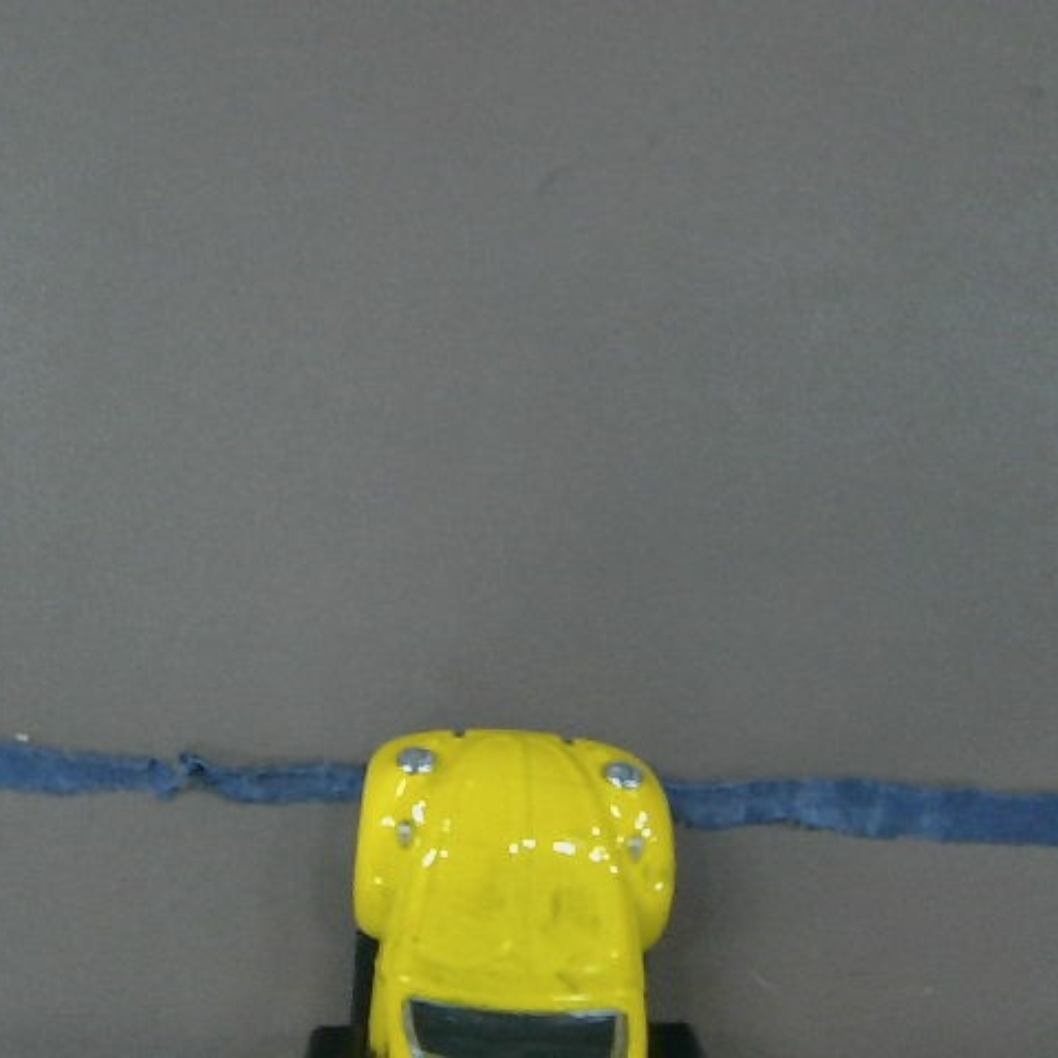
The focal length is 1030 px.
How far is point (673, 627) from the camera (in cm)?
17.9
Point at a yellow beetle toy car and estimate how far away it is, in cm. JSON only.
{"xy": [514, 849], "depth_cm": 14.2}
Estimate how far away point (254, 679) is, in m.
0.178
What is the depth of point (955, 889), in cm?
17.4
